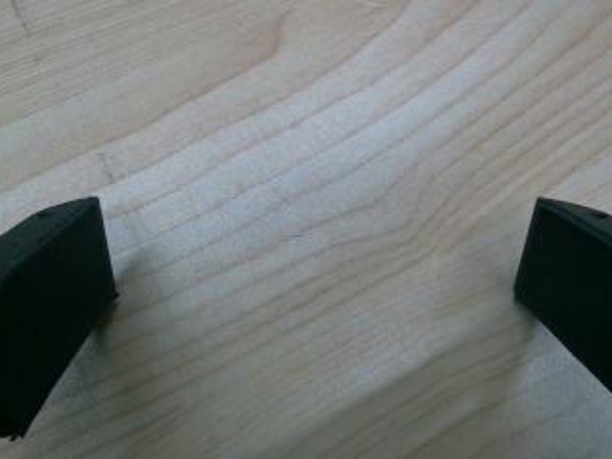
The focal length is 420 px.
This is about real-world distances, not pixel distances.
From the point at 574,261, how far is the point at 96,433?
100 mm

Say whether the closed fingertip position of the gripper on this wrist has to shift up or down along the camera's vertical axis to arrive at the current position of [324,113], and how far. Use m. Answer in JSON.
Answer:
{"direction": "up", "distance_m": 0.028}

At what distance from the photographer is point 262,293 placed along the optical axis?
0.324 ft

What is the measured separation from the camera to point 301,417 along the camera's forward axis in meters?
0.09

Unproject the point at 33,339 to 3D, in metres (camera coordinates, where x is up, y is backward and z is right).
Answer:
(-0.017, -0.061, -0.041)

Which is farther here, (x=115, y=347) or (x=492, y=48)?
(x=492, y=48)

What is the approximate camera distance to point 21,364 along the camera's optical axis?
0.06 meters

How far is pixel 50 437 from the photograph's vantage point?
86 mm

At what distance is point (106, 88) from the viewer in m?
0.12

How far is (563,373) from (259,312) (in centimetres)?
7.1

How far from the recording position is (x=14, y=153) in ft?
0.35

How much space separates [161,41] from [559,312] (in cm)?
12.3

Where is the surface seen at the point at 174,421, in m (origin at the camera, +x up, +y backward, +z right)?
(-0.042, -0.088, -0.028)

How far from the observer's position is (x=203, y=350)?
0.307 ft

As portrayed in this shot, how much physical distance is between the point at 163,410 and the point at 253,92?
0.09 metres

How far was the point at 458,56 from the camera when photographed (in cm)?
12.5

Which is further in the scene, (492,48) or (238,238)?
(492,48)

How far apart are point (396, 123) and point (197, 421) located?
91mm

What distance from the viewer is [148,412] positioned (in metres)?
0.09

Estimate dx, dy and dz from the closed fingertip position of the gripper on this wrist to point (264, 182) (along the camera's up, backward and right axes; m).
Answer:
(0.008, -0.001, -0.011)

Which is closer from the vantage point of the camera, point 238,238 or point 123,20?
point 238,238

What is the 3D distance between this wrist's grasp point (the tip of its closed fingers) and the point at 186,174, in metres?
0.03

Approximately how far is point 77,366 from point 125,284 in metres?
0.02

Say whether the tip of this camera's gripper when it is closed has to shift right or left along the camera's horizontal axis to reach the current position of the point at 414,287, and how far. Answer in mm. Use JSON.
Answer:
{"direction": "right", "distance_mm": 26}

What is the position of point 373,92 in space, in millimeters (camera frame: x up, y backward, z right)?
(39, -120, 19)
